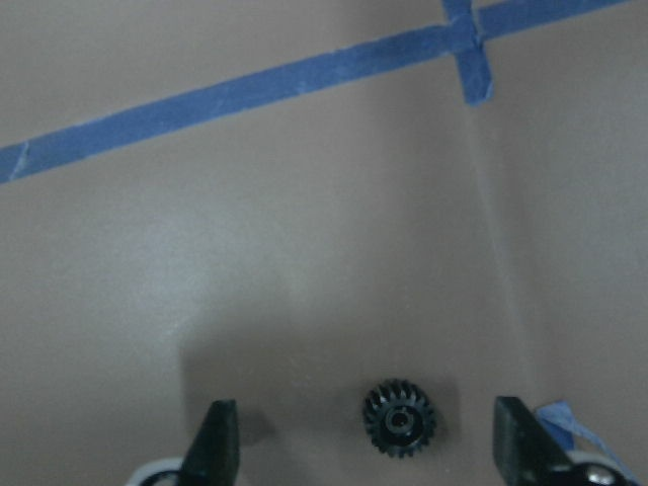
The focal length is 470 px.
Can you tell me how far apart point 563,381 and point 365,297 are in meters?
0.073

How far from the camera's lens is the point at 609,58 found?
0.146m

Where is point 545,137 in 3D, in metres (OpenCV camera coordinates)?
(0.069, -0.034, 0.148)

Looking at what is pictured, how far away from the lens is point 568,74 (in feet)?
0.479

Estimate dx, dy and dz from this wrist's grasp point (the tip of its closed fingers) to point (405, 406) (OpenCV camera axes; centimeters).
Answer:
(1.2, -0.7, -1.2)

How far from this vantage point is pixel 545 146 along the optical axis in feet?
0.485

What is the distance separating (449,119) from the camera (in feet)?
0.478

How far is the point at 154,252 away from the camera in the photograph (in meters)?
0.146

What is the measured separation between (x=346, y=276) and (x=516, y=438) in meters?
0.065

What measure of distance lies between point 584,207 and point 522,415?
0.226ft

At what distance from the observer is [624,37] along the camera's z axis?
0.478 ft

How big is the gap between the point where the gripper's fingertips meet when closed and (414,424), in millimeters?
20

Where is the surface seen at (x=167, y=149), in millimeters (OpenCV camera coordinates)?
(-48, -29, 143)

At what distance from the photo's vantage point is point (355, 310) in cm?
15.1

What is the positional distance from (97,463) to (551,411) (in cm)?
15.0

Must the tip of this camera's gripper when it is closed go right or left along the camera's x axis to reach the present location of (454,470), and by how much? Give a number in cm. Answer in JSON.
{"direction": "right", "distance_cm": 3.0}

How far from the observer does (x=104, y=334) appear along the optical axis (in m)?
0.148

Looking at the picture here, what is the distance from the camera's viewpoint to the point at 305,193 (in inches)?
5.75

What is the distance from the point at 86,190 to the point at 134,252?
2.3cm

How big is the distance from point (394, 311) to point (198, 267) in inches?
2.50

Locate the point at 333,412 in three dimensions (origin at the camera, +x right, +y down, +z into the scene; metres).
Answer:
(0.002, 0.055, 0.154)
